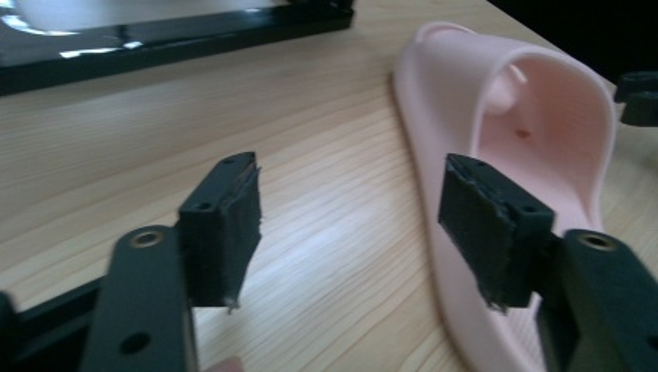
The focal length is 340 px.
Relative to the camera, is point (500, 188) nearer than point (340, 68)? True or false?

true

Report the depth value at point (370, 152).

208 mm

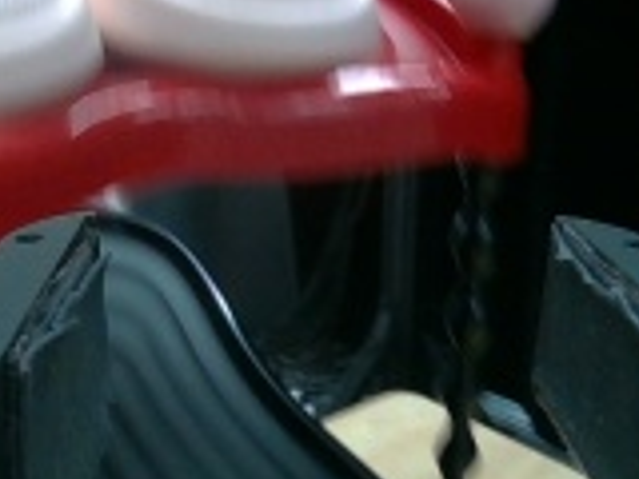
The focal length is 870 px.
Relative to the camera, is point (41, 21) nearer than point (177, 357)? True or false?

true

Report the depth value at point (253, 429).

400 mm

